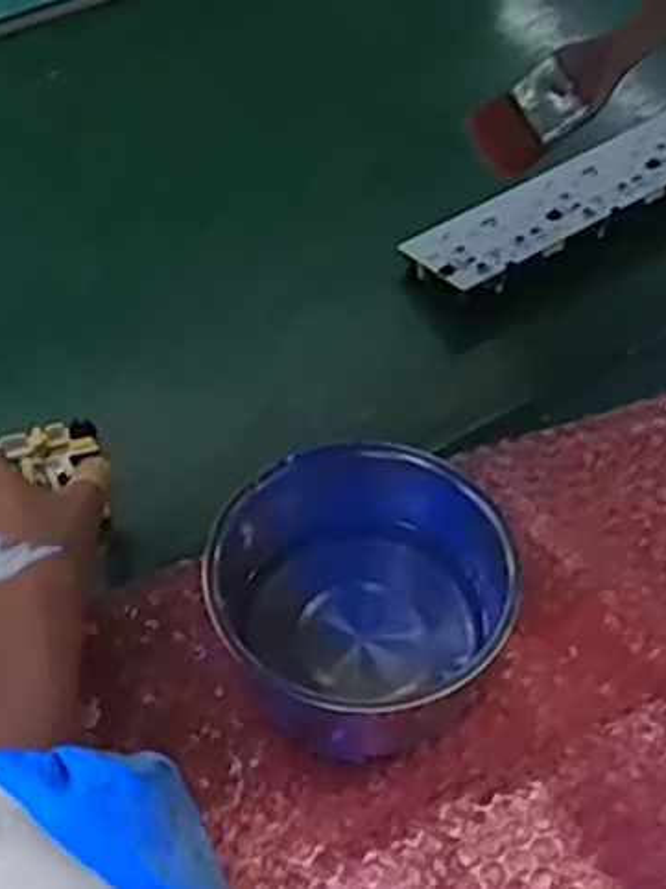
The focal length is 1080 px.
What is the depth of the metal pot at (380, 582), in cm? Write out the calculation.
Edges: (359, 441), (359, 762)
Actual size ≈ 13.2 cm
Size in the image = 762 - 441 = 321 px
Depth = focal length * actual size / size in the image = 1080 * 13.2 / 321 = 44.4 cm
